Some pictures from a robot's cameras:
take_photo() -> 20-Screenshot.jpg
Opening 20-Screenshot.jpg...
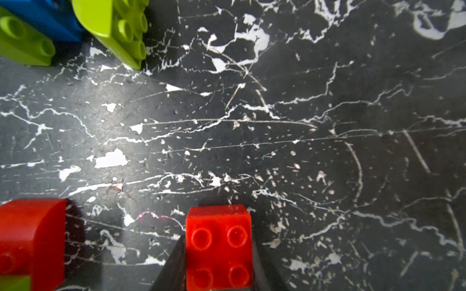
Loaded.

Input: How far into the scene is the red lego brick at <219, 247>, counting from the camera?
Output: 8.2 cm.
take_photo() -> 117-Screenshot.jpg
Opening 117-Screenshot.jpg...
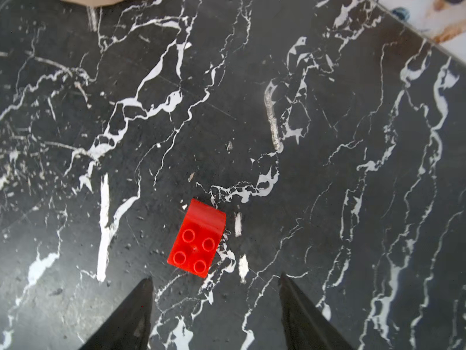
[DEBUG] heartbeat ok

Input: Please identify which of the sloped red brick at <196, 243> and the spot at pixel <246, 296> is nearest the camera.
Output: The sloped red brick at <196, 243>.
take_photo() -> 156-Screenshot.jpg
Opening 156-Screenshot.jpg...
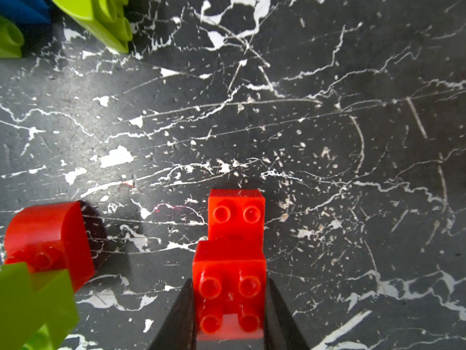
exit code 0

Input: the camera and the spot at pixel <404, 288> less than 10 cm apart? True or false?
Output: False.
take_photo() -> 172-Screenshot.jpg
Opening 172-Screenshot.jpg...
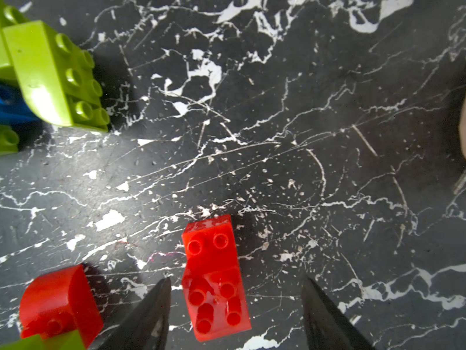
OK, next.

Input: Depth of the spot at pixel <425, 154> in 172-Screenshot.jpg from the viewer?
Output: 14.3 cm.
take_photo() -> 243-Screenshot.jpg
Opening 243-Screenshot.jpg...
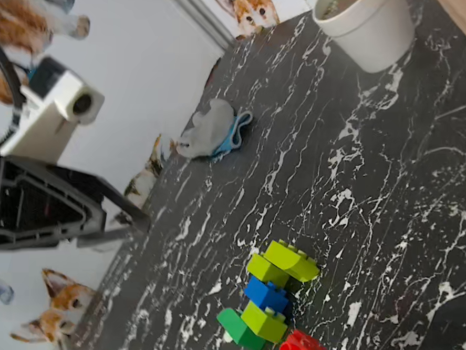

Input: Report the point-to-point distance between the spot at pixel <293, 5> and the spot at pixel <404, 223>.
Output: 52.2 cm.
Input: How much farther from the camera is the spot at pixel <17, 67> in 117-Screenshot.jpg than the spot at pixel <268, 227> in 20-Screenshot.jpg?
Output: 3.6 cm.
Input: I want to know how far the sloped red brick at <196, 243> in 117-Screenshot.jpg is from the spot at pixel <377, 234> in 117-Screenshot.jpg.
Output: 17.4 cm.
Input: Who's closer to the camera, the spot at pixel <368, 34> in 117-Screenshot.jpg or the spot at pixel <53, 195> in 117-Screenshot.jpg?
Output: The spot at pixel <53, 195> in 117-Screenshot.jpg.
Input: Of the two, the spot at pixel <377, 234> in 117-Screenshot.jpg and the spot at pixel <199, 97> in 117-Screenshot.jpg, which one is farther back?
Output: The spot at pixel <377, 234> in 117-Screenshot.jpg.
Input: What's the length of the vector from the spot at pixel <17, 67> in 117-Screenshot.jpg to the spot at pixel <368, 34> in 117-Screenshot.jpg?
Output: 32.1 cm.
